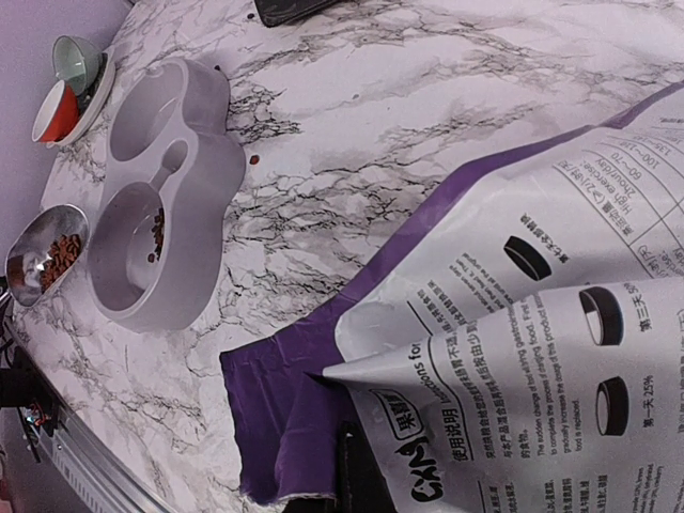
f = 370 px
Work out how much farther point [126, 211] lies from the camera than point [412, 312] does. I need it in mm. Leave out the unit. 222
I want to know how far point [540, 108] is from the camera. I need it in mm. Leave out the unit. 229
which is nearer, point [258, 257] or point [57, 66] point [258, 257]
